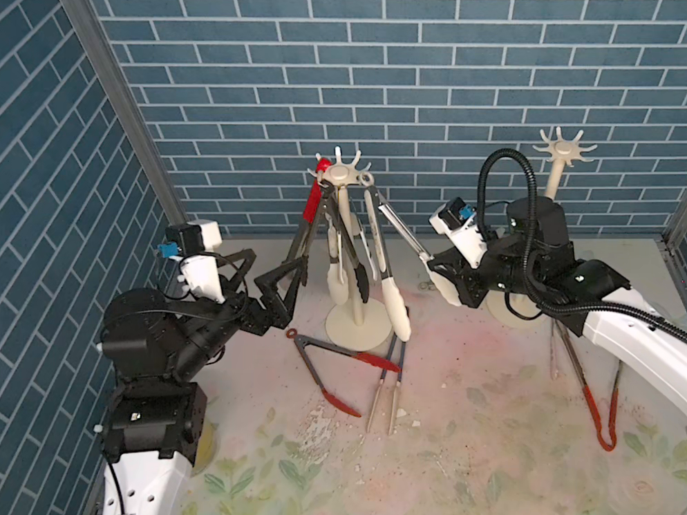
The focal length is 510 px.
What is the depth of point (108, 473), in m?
0.461
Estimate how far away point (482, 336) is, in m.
1.059
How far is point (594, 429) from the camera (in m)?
0.925
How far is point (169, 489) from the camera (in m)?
0.467
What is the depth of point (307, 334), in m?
1.055
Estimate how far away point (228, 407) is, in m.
0.953
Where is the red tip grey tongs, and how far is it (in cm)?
(378, 361), 100.2 cm
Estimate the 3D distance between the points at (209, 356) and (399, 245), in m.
0.314
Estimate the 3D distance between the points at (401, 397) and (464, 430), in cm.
13.2
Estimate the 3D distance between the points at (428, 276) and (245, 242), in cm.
63.1
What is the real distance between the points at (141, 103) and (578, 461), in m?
1.059
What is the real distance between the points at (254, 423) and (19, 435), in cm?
34.4
